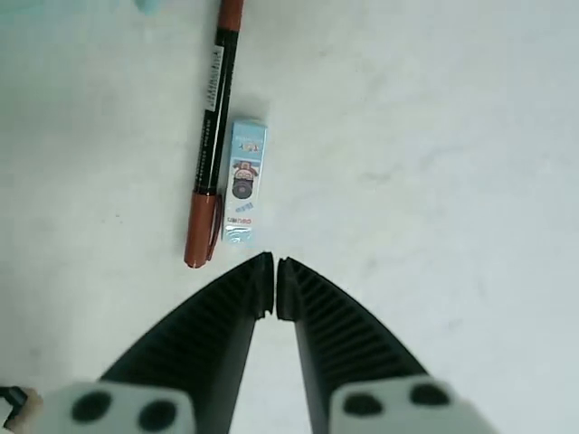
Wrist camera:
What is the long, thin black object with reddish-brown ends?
A marker pen
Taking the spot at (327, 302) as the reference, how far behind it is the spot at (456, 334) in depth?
0.144 meters
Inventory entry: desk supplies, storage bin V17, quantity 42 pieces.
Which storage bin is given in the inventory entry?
The storage bin is V17.
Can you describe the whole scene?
A black marker pen with reddish-brown ends lies on a pale surface beside a small light-blue box-shaped item with a cartoon picture on it. Two black gripper fingers reach in from the bottom, and a blurry pale teal shape shows at the top left. Part of a dark and tan object is visible at the lower left.
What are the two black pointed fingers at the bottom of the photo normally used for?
Gripping and picking up objects
